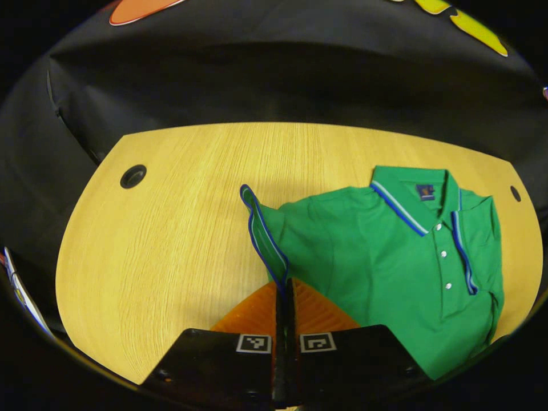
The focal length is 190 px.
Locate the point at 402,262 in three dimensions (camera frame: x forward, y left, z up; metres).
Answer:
(0.145, -0.132, -0.067)

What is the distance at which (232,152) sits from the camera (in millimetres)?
235

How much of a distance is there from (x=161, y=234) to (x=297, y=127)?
0.853 feet

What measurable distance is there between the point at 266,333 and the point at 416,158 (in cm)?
33.7

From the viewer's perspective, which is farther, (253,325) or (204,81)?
(204,81)

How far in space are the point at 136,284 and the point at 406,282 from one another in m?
0.282

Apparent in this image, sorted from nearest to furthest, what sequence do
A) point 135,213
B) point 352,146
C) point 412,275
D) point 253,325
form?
point 253,325 < point 412,275 < point 135,213 < point 352,146

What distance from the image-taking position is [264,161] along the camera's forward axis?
0.224 m

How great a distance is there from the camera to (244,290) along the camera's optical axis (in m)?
0.141

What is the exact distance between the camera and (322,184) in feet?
0.669

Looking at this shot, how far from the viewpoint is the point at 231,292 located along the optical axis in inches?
5.48

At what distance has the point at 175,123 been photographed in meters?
0.301

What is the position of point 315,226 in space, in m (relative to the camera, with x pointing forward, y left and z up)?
(0.173, -0.041, -0.023)

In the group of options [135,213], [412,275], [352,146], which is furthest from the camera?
[352,146]

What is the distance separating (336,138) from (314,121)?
88 millimetres

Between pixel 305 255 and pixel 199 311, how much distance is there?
0.376 feet

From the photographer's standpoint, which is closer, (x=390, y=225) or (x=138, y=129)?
(x=390, y=225)

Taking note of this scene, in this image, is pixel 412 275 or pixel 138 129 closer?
pixel 412 275

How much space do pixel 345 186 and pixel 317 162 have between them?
0.169 ft

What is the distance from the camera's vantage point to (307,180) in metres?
0.207

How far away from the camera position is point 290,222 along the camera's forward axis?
176 mm

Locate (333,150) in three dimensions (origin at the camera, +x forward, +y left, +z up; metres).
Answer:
(0.235, -0.084, 0.087)

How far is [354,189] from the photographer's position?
193mm
